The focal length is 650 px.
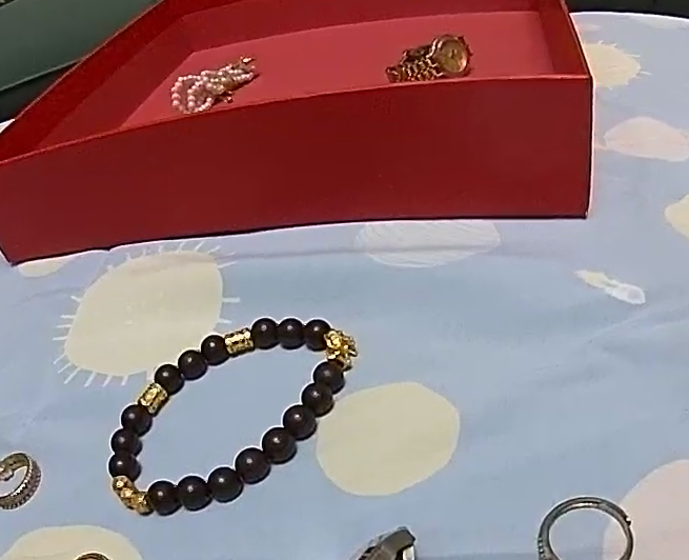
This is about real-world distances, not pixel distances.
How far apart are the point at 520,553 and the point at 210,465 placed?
3.13 inches

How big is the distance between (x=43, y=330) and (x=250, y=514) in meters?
0.125

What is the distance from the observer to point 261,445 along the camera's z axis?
0.152 meters

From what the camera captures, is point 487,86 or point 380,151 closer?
point 487,86

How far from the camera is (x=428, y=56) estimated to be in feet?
0.972

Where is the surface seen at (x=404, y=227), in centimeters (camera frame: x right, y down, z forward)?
(1.9, -1.7, 21.2)

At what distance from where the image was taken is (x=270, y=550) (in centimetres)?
13.3

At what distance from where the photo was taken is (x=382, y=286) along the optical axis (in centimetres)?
19.2

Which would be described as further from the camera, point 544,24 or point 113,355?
point 544,24

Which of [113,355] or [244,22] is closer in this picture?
[113,355]

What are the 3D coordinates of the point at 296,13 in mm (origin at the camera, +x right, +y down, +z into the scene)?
(-31, -180, 407)

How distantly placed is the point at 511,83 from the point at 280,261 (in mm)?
92

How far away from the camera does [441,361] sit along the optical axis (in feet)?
0.541

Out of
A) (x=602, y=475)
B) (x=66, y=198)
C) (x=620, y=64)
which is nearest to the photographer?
(x=602, y=475)

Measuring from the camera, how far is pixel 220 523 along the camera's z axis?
0.142 m

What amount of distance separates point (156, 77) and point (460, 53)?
19.6cm

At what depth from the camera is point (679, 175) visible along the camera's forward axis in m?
0.212

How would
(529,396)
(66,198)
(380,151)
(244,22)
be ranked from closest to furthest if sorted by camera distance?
(529,396)
(380,151)
(66,198)
(244,22)

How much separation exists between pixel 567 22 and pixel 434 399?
15.6 centimetres

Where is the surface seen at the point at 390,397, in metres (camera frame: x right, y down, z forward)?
(0.012, 0.029, 0.160)

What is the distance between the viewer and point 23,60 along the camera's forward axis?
959 mm

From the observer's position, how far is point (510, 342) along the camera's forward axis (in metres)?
0.165

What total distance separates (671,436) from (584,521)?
0.104 feet
